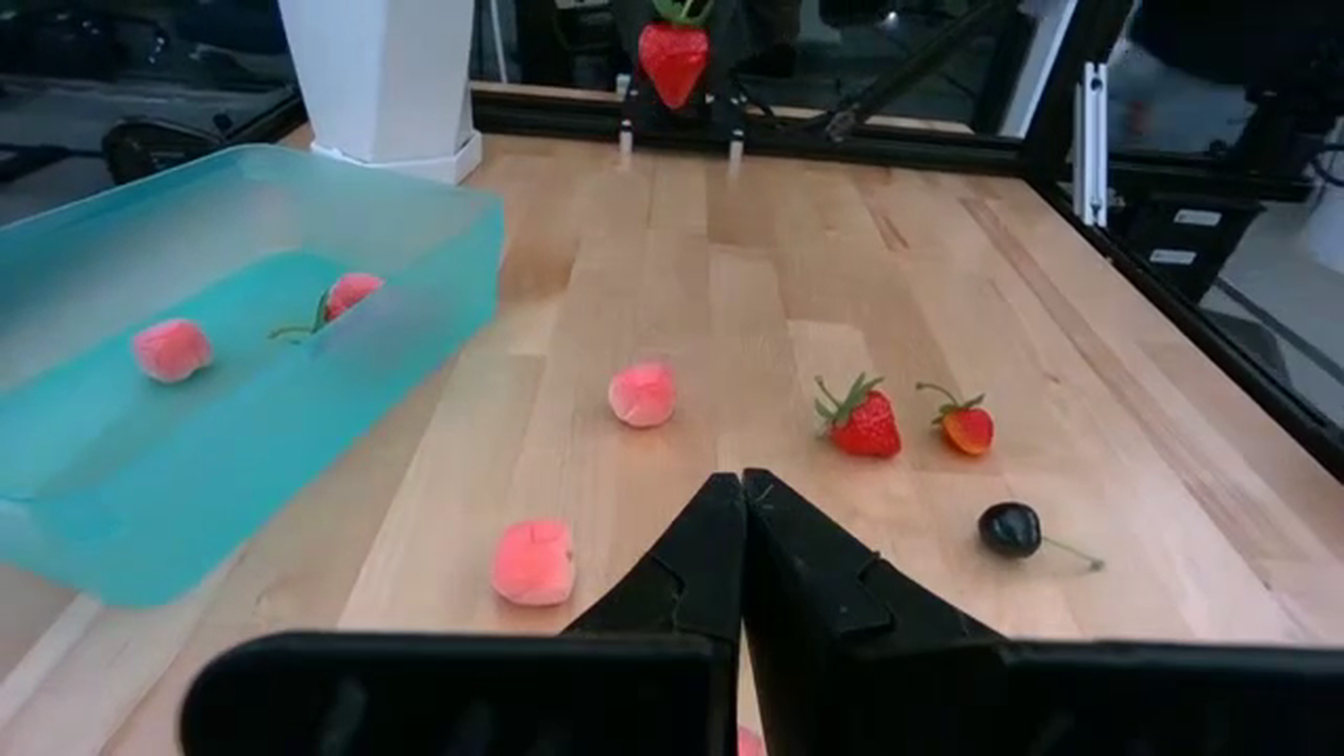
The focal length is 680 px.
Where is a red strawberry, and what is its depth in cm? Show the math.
Location: (862, 421)
Opposite edges: (854, 384), (860, 455)
Span in the image = sqrt((860 - 854)^2 + (455 - 384)^2) = 71 px
True span: about 3.5 cm
Depth = focal length * true span / span in the image = 680 * 3.5 / 71 = 33.5 cm
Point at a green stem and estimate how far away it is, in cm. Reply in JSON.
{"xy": [1095, 563], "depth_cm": 29.6}
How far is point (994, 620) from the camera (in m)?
0.269
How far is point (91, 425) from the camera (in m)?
0.313
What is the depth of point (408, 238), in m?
0.420
